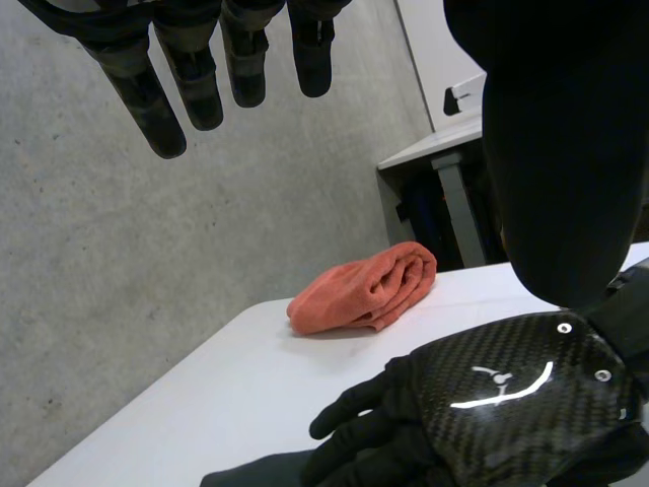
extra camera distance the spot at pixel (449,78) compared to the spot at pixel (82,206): 1.56 meters.
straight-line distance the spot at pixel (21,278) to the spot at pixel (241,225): 0.47 meters.
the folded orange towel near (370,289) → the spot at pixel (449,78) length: 2.04 meters.
